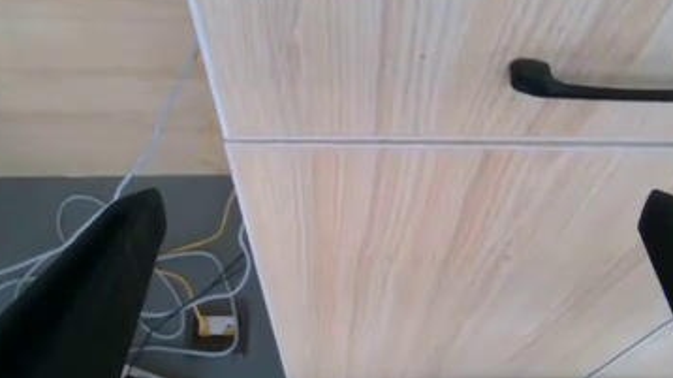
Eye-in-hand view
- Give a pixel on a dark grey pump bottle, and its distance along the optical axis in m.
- This image doesn't seem to have a dark grey pump bottle in it.
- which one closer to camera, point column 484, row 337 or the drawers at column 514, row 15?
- The drawers at column 514, row 15.
